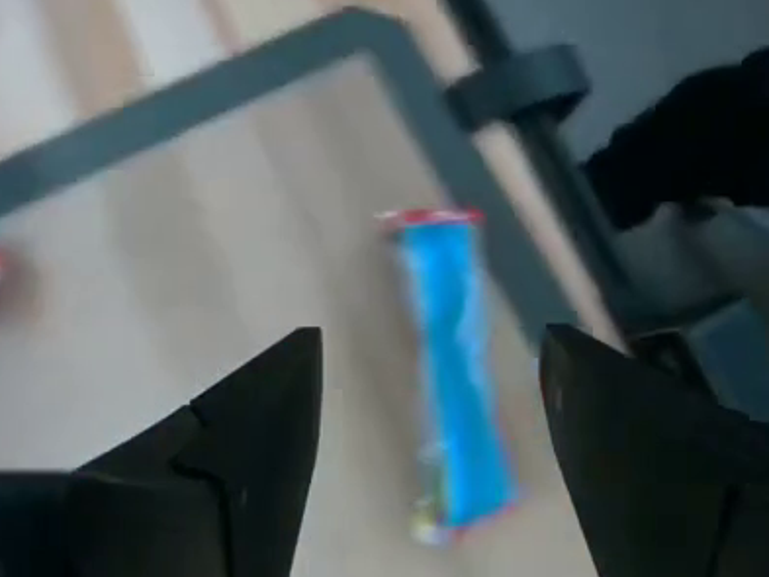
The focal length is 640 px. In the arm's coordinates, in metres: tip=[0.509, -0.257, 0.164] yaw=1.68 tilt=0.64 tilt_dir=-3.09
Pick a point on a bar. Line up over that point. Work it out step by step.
Bar: at (454, 368)
Going straight down, the gripper lands at: (390, 404)
Gap right in the image ≈ 0.024 m
Gap up in the image ≈ 0.012 m
Image right, in the arm's axes = (cos(yaw), sin(yaw)) = (cos(1.68), sin(1.68)) = (-0.109, 0.994)
Image up, in the arm's axes = (-sin(yaw), cos(yaw)) = (-0.994, -0.109)
Move = gap right × image right + gap up × image up = 0.024 × (-0.109, 0.994) + 0.012 × (-0.994, -0.109) = (-0.015, 0.023) m
New position = tip + move = (0.509, -0.257) + (-0.015, 0.023) = (0.494, -0.234) m
Distance to move = √((-0.015)² + 0.023²) = 0.027 m
Lined up before the move (within 0.02 m)? 0.027 ≥ 0.02, so no
